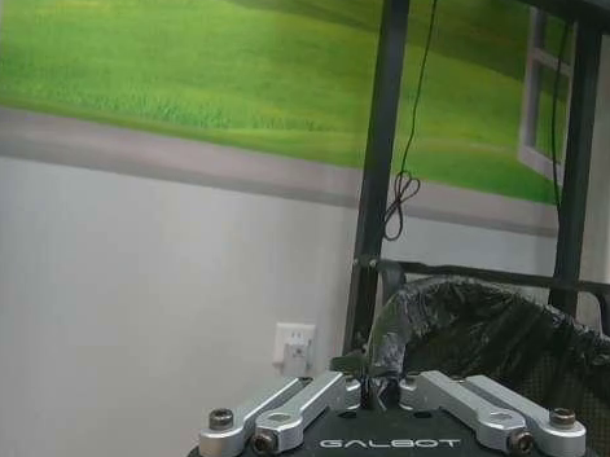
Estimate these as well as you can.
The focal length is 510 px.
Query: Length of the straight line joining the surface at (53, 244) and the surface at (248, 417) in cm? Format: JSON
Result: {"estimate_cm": 90.0}
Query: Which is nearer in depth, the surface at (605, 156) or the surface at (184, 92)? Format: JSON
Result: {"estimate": "surface at (184, 92)"}
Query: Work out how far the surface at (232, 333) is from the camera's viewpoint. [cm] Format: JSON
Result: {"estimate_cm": 102.6}
